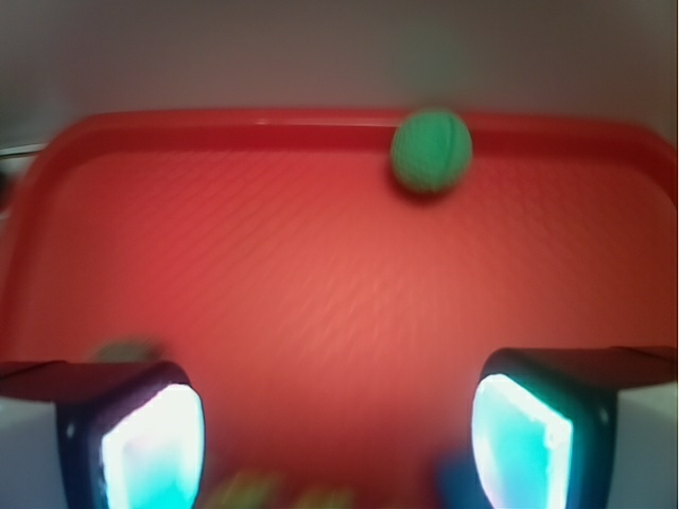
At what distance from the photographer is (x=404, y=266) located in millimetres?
185

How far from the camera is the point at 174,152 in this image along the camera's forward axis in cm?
20.9

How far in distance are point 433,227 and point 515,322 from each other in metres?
0.064

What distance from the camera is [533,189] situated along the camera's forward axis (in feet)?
0.635

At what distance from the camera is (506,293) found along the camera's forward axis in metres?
0.179

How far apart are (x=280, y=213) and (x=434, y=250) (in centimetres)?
8.6

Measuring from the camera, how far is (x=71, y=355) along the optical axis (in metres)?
0.179

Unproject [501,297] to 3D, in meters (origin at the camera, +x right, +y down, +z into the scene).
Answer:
(0.093, 0.020, 0.179)

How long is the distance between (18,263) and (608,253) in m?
0.332

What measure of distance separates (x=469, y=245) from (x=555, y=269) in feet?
0.156

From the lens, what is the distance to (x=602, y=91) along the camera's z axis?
19.2 centimetres

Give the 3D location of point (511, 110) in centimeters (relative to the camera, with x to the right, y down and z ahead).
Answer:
(11.5, -9.1, 20.6)

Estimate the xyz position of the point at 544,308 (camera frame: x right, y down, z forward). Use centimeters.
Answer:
(11.5, 2.5, 17.6)

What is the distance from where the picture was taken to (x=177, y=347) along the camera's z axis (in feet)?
0.584

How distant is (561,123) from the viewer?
0.202 m

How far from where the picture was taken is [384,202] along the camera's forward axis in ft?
0.639

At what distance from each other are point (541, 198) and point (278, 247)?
150 millimetres

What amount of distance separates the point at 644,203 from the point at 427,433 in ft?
0.603
